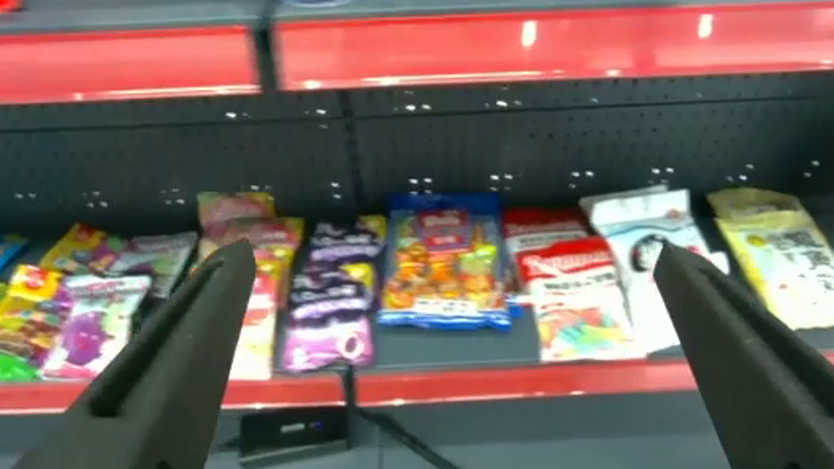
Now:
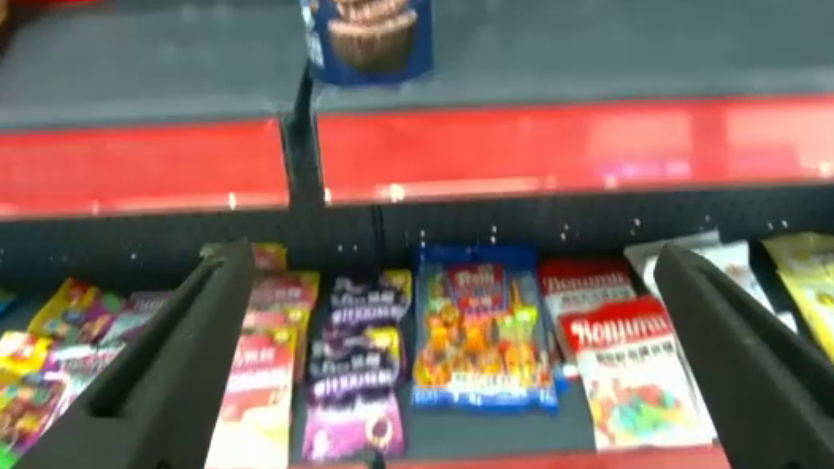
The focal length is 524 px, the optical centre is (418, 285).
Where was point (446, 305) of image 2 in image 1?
[413, 242]
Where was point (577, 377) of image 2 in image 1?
[529, 304]
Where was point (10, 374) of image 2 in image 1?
[25, 301]
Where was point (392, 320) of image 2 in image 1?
[366, 257]
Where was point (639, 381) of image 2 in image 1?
[582, 305]
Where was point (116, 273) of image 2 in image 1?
[119, 220]
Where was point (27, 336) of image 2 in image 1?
[39, 271]
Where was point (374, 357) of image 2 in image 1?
[350, 288]
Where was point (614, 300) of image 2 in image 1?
[566, 240]
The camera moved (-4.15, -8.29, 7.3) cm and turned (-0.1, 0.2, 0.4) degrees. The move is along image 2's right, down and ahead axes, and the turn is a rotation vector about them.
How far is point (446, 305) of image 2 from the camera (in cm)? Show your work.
In image 1: (413, 242)
Lens distortion: small
Without the rotation = (413, 242) rotated by (0.1, -0.2, -0.4) degrees = (411, 241)
Parallax in y = 241 - 305 = -64 px
Pixels from centre = 241 - 285 = -44 px
Depth = (focal length * move down - pixels from centre * move ahead) / parallax = (524 * (-8.29) - (-44) * 7.3) / (-64) = (-4343.96 - (-321.2)) / (-64) = -4022.76 / (-64) = 62.9 cm
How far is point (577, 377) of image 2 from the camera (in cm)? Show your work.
In image 1: (529, 304)
Lens distortion: small
Without the rotation = (529, 304) rotated by (0.1, -0.2, -0.4) degrees = (527, 302)
Parallax in y = 302 - 377 = -75 px
Pixels from centre = 302 - 285 = 17 px
Depth = (focal length * move down - pixels from centre * move ahead) / parallax = (524 * (-8.29) - 17 * 7.3) / (-75) = (-4343.96 - 124.1) / (-75) = -4468.06 / (-75) = 59.6 cm
